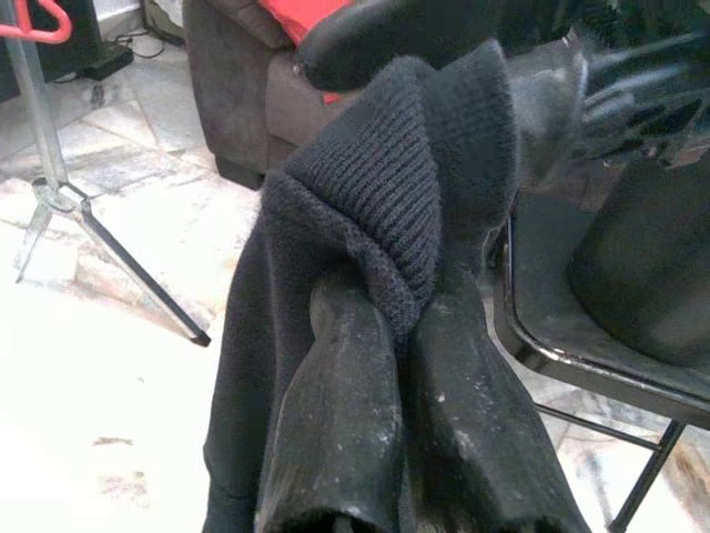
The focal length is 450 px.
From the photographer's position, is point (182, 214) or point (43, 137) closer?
point (43, 137)

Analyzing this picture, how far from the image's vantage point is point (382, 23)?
8.9cm

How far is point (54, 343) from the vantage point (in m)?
0.795

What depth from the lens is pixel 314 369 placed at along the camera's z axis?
61 millimetres

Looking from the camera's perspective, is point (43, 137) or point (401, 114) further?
point (43, 137)

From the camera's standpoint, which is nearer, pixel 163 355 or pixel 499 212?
pixel 499 212

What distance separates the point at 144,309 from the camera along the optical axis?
879 millimetres

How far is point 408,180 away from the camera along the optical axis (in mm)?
76

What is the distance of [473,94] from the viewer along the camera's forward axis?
7.9 centimetres

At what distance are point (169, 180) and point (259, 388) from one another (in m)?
1.100

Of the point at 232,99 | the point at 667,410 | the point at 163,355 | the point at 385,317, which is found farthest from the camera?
the point at 232,99

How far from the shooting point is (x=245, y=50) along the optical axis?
88.5 centimetres

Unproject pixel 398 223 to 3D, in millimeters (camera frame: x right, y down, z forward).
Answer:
(7, -8, 75)

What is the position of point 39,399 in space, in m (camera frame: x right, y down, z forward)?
(-0.526, 0.214, 0.731)

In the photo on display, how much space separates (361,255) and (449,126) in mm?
29

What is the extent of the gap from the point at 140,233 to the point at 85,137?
373 mm

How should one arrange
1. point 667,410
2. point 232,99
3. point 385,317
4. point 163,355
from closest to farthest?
point 385,317, point 667,410, point 163,355, point 232,99

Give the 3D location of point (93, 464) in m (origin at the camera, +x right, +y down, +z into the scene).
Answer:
(-0.410, 0.302, 0.688)

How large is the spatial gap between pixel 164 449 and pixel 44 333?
0.314 metres

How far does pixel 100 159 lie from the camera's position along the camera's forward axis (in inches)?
43.45

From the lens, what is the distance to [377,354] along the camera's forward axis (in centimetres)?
6.3

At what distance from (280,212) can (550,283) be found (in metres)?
0.610

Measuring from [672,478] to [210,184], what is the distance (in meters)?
1.216
